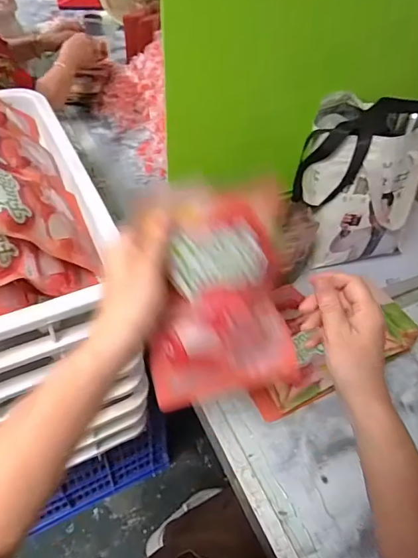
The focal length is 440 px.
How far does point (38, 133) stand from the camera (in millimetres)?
756

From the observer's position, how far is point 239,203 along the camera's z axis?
0.421m

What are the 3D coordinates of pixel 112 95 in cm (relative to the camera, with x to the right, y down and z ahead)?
(-28.0, -53.1, 128.4)

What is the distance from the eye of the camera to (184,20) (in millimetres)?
601

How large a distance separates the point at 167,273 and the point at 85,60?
93.9 centimetres

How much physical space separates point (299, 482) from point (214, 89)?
0.590 m

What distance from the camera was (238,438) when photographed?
64.4 centimetres

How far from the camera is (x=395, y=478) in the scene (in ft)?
1.287

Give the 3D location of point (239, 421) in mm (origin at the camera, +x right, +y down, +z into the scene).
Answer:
(46, 217, 660)

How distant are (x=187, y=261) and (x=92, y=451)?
1.754 ft

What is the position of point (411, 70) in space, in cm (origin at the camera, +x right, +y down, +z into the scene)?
(40.4, -41.6, 87.8)

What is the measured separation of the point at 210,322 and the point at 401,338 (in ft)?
1.434

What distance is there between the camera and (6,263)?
1.505 feet

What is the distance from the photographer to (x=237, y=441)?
2.100 ft

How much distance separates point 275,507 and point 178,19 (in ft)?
2.214

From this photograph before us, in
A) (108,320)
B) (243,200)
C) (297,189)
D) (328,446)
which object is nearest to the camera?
(108,320)

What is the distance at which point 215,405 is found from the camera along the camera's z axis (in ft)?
2.231

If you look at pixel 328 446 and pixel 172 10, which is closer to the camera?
pixel 172 10

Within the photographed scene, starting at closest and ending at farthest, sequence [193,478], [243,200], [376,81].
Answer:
[243,200], [376,81], [193,478]

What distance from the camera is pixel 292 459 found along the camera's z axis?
2.087ft

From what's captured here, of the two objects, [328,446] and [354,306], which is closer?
[354,306]

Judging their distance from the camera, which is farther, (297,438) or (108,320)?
(297,438)

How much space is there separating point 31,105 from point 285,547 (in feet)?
2.553
